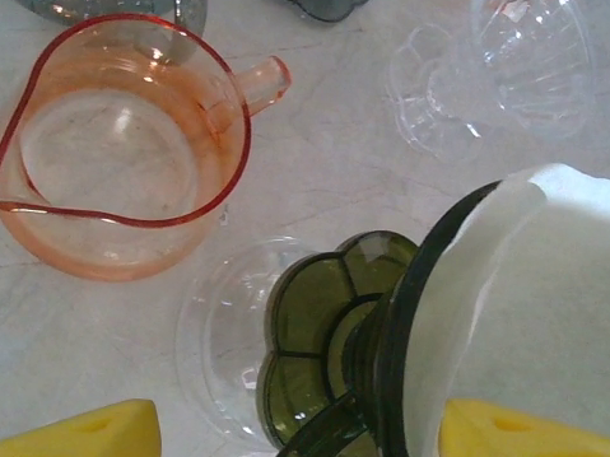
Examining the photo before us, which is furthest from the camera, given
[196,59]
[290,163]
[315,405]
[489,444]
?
[290,163]

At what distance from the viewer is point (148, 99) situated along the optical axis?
25.4cm

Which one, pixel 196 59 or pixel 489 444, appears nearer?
pixel 489 444

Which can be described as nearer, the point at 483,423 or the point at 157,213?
the point at 483,423

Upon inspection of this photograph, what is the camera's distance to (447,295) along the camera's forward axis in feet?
0.337

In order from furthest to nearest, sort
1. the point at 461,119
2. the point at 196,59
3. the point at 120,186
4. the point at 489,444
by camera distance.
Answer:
the point at 461,119, the point at 120,186, the point at 196,59, the point at 489,444

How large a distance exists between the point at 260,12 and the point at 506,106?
150 millimetres

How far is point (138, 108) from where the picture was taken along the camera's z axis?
9.93 inches

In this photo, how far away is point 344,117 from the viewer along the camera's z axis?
31.5 centimetres

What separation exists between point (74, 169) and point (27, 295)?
62 mm

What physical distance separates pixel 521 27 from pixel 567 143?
15.3cm

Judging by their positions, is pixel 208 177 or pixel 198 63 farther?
pixel 208 177

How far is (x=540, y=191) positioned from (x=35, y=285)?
20.7cm

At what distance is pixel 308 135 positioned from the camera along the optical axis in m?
0.301

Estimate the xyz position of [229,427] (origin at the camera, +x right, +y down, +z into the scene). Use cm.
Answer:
(-3.9, 10.2, 25.5)

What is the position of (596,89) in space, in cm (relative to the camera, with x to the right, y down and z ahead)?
(26.7, -12.7, 46.1)

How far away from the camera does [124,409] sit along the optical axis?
0.271 feet

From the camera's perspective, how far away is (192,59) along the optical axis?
0.650ft

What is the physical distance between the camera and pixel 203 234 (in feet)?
0.857

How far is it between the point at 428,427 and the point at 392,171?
0.812ft

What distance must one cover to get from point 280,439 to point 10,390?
0.128 meters

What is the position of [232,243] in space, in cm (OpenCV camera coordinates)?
(-3.9, 0.8, 26.8)

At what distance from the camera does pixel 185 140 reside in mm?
261
